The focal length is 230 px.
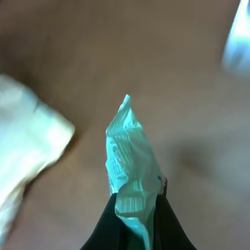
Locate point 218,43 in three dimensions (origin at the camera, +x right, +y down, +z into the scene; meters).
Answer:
(0.124, -0.108, 0.286)

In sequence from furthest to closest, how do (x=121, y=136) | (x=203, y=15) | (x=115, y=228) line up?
(x=203, y=15), (x=121, y=136), (x=115, y=228)

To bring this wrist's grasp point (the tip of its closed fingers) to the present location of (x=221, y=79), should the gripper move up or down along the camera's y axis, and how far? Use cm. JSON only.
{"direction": "up", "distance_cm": 9.2}

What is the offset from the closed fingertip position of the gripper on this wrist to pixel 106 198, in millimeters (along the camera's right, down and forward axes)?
(-32, 60, 201)

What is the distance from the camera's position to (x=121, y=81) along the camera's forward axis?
0.322 metres

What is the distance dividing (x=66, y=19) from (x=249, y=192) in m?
0.370

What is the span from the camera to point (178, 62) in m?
0.299

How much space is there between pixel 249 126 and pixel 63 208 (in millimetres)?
262

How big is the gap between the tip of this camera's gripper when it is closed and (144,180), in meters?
0.011

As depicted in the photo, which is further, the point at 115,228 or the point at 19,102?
the point at 19,102

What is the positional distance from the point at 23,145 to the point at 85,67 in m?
0.142

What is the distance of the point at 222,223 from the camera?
0.244 metres

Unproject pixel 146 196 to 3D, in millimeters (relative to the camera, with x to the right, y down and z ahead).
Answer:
(9, 28, 90)

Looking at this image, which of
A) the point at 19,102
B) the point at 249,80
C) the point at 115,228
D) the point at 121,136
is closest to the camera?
the point at 115,228

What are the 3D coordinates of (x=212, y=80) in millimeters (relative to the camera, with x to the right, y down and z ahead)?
(112, -57, 279)

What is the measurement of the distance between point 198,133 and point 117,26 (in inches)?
8.03

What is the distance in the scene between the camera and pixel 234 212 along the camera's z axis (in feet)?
0.792

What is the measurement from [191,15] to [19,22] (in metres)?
0.298

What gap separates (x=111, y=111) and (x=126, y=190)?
23.2 centimetres

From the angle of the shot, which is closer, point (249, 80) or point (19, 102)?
point (249, 80)

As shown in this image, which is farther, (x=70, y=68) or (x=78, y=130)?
(x=70, y=68)

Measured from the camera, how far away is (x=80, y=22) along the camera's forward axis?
0.368 metres

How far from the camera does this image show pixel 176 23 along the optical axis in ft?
1.024

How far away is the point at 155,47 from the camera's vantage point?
31.5 cm

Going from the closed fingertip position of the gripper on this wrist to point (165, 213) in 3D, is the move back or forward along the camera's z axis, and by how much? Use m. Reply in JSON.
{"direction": "back", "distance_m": 0.021}

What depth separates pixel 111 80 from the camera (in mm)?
328

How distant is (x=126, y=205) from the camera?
0.275ft
